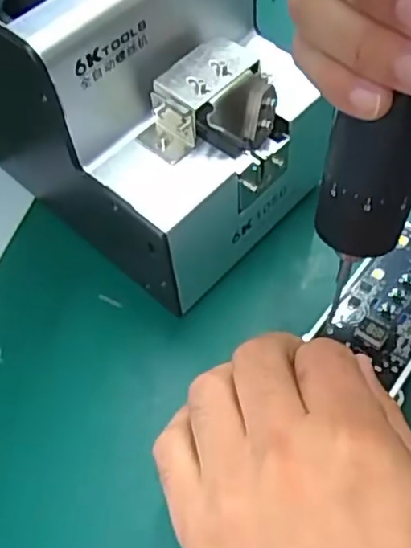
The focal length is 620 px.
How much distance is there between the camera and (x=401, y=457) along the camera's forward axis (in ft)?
0.633

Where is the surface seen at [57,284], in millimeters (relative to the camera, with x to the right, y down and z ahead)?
(-80, 5, 339)

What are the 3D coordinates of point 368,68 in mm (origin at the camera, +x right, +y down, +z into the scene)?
(47, -60, 175)

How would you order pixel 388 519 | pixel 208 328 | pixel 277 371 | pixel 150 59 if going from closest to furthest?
pixel 388 519
pixel 277 371
pixel 150 59
pixel 208 328

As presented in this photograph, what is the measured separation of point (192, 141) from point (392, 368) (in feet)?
0.437

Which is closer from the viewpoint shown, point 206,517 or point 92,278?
point 206,517

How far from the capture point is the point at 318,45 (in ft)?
0.604

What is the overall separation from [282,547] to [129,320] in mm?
160

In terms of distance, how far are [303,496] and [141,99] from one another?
0.606 ft

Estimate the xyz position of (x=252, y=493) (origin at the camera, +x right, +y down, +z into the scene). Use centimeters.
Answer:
(1.4, 6.6, 19.7)

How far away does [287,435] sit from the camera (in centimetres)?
20.1

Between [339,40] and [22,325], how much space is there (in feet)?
0.737

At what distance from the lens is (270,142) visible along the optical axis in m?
0.290

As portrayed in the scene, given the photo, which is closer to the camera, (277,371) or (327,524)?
(327,524)

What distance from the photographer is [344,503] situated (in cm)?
18.7

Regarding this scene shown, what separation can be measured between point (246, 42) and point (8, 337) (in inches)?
7.78

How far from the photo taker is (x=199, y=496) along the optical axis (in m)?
0.210

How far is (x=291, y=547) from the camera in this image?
0.191 meters

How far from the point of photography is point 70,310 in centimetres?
33.2

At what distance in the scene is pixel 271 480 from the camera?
0.196 metres

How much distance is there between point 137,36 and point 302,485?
182 millimetres

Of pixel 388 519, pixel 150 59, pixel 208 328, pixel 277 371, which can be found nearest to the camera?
pixel 388 519
